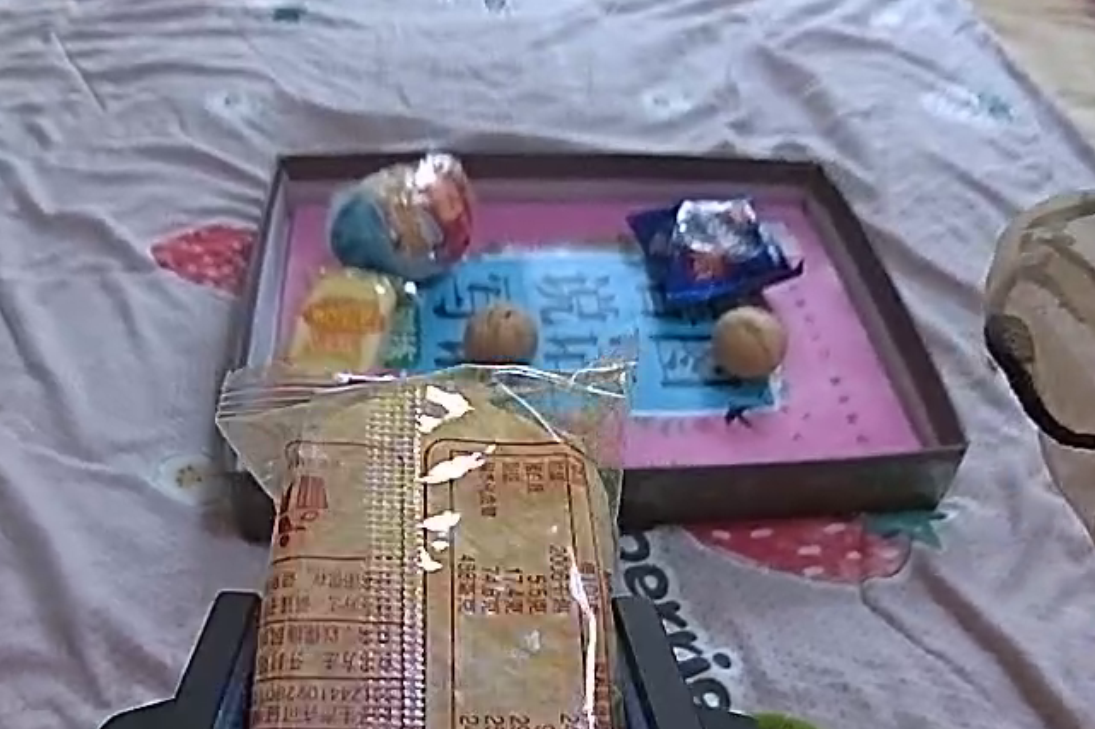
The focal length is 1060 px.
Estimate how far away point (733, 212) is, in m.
0.53
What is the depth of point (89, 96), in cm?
66.2
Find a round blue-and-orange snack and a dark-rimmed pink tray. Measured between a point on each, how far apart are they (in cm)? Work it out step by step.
Round blue-and-orange snack: pixel (407, 212), depth ≈ 49.1 cm
Dark-rimmed pink tray: pixel (907, 342), depth ≈ 46.1 cm
Offset in the image plane ≈ 24.2 cm
Depth offset = 49.1 - 46.1 = 3.0 cm
Straight-line distance = √(offset in the image plane² + depth offset²) = √(24.2² + 3.0²) = 24.4 cm
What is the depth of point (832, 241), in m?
0.54
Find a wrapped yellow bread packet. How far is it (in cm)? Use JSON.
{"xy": [436, 721], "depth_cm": 9.6}
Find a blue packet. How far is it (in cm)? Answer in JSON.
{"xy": [711, 248], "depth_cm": 50.6}
